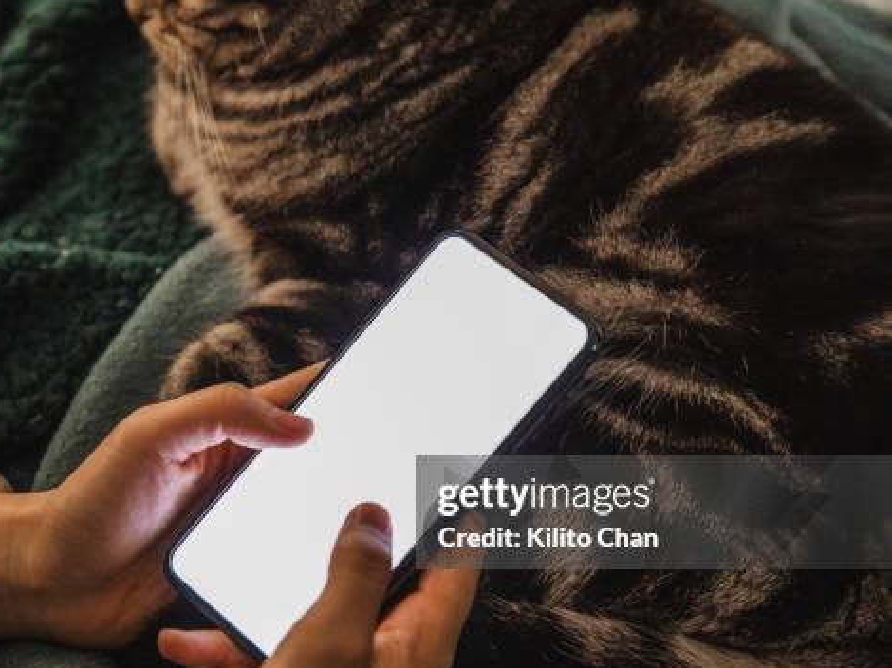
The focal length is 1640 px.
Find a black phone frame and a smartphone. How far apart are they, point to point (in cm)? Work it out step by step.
Black phone frame: pixel (357, 333), depth ≈ 52.9 cm
Smartphone: pixel (378, 426), depth ≈ 52.2 cm
Difference in the image plane ≈ 3.1 cm
Depth difference = 52.9 - 52.2 = 0.7 cm
Total distance = sqrt(difference in the image plane^2 + depth difference^2) = sqrt(3.1^2 + 0.7^2) = 3.2 cm
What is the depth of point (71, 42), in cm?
63.4
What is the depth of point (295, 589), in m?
0.510
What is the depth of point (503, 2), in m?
0.590
